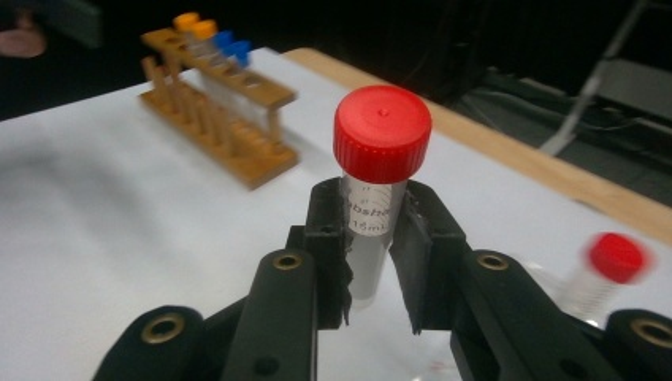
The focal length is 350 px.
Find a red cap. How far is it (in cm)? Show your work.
Location: (384, 119)
Opposite edges: (379, 183), (384, 86)
Size in the image = sqrt((384 - 379)^2 + (183 - 86)^2) = 97 px
Real size ≈ 1.9 cm
Depth = focal length * real size / size in the image = 350 * 1.9 / 97 = 6.9 cm
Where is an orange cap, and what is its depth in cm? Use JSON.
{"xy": [186, 19], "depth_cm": 34.9}
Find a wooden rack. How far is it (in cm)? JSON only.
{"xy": [241, 142], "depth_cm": 38.1}
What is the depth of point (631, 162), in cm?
143.8
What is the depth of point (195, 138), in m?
0.381
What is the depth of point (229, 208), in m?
0.327
